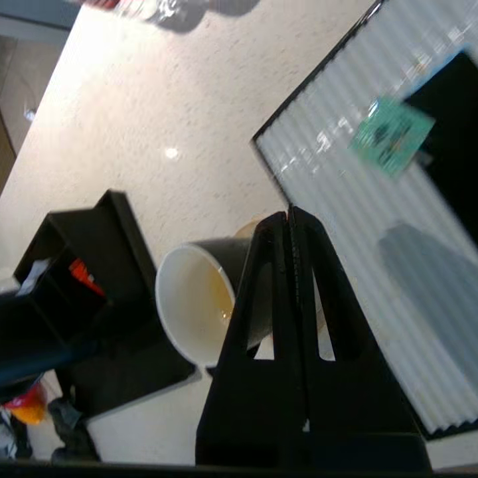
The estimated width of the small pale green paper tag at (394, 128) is 0.020 m.
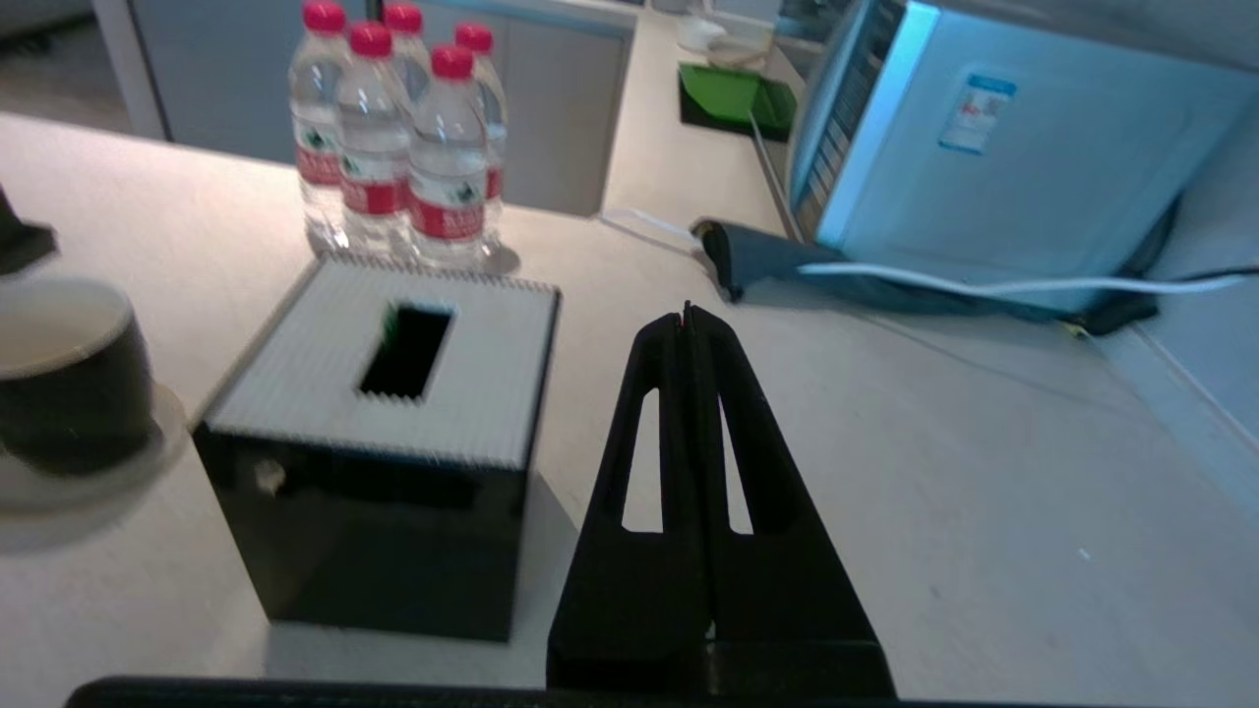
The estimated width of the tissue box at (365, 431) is 0.130 m.
